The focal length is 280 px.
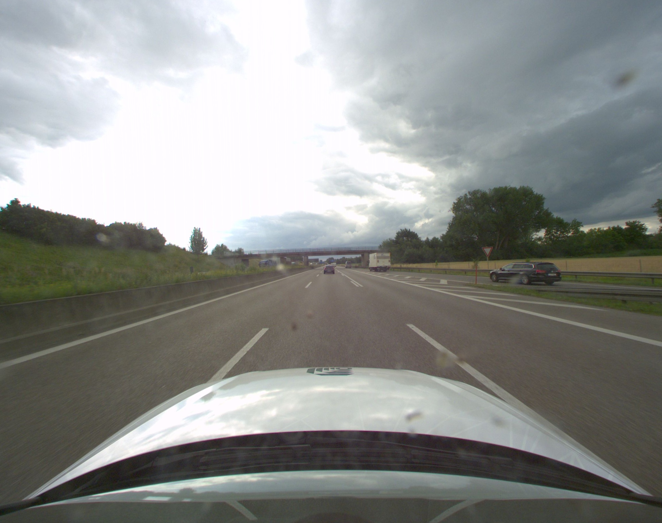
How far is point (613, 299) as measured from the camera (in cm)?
998

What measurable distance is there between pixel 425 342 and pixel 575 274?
20955mm

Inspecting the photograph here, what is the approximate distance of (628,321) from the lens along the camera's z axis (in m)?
6.80

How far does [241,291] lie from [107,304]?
9.54m

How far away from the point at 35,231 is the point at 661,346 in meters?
58.2

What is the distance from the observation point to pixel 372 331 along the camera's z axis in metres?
6.21

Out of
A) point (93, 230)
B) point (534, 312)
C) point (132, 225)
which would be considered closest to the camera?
point (534, 312)

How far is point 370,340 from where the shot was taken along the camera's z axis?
5532mm

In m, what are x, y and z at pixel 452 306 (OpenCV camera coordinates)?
(4.15, 1.52, 9.60)

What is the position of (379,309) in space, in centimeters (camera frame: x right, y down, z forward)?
(158, 155, 911)

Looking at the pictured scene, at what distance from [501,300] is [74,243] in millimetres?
59850

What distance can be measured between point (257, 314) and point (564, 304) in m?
10.4

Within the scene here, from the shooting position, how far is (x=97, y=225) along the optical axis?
49.1 metres

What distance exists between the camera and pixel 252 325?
704cm

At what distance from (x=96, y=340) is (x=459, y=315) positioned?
8.92 meters

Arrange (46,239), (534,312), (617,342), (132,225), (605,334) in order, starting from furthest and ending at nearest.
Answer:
(132,225) > (46,239) > (534,312) > (605,334) > (617,342)

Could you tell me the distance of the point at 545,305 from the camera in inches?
369

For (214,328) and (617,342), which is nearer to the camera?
(617,342)

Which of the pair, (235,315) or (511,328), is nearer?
(511,328)

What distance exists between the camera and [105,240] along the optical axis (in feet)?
165

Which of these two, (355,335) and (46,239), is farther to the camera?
(46,239)

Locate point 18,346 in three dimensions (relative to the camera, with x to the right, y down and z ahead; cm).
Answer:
(-581, 157, 502)

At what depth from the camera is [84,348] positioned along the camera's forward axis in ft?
17.3
